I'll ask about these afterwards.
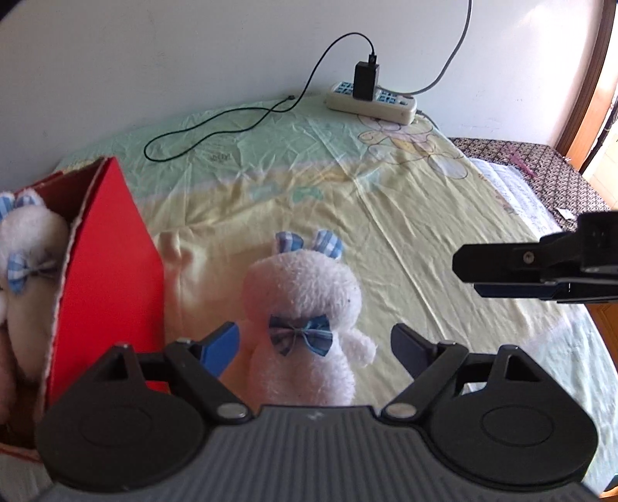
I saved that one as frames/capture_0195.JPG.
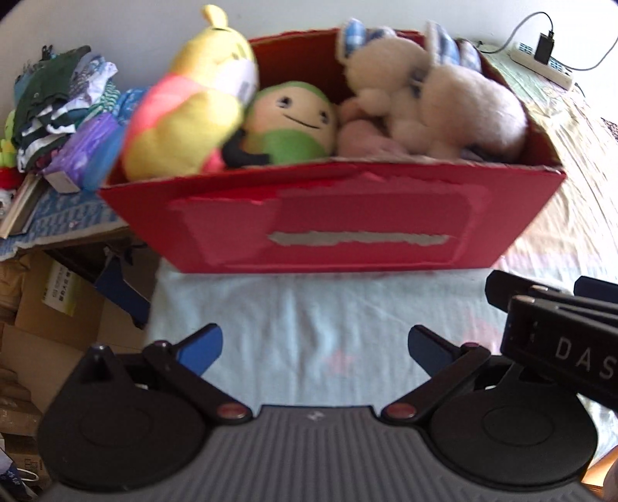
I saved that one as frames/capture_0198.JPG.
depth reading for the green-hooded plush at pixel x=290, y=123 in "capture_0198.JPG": 18.0 cm
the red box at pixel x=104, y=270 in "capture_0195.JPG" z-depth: 13.0 cm
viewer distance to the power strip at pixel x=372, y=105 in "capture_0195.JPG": 45.2 cm
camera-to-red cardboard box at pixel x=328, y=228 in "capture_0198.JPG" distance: 17.5 cm
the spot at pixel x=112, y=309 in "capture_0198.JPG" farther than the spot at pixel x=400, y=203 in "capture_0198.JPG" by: 91.0 cm
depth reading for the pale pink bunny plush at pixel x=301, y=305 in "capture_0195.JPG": 17.0 cm
